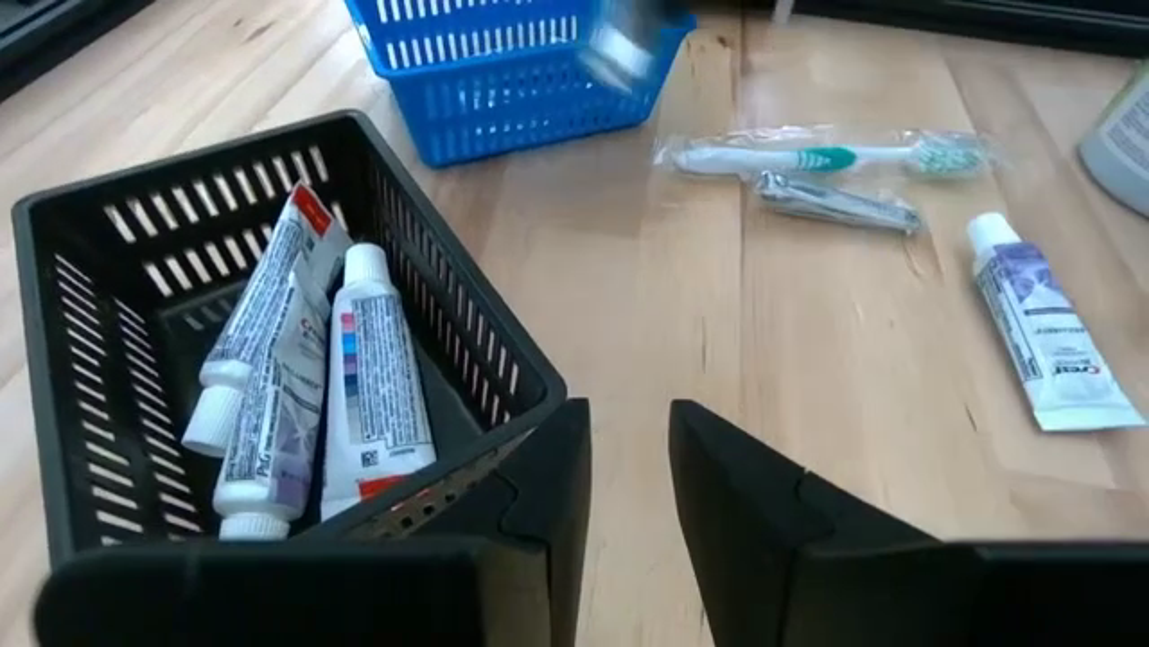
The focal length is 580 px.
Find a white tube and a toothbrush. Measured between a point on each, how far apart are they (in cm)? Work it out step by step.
White tube: pixel (381, 448), depth: about 18.2 cm
Toothbrush: pixel (939, 159), depth: about 30.2 cm
Gap across the image: about 28.1 cm
Depth gap = 30.2 - 18.2 = 12.0 cm
Straight-line distance = sqrt(gap across the image^2 + depth gap^2) = sqrt(28.1^2 + 12.0^2) = 30.6 cm
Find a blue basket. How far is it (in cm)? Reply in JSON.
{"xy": [496, 90], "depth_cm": 26.1}
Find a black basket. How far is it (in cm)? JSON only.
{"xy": [140, 241], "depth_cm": 20.3}
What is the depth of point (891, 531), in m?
0.06
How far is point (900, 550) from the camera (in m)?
0.04
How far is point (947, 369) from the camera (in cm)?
22.8
